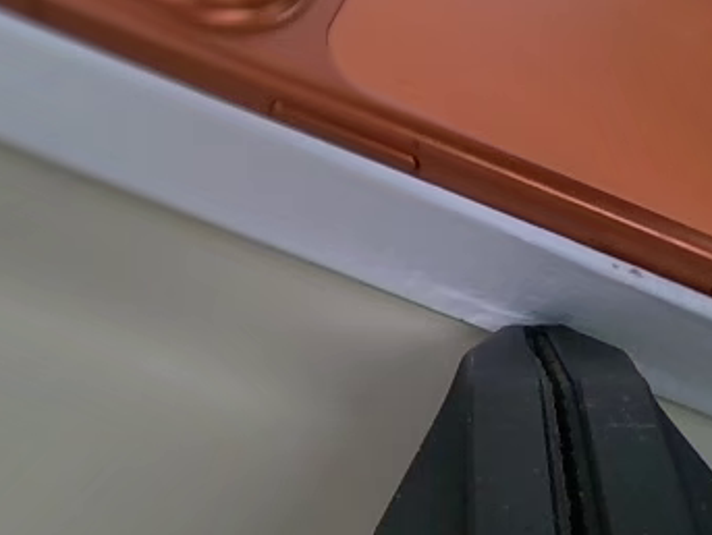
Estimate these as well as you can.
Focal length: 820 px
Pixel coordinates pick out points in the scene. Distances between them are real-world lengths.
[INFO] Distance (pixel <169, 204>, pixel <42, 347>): 2.2 cm
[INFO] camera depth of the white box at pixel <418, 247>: 9.1 cm
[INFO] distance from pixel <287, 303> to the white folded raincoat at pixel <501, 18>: Can't see any white folded raincoat
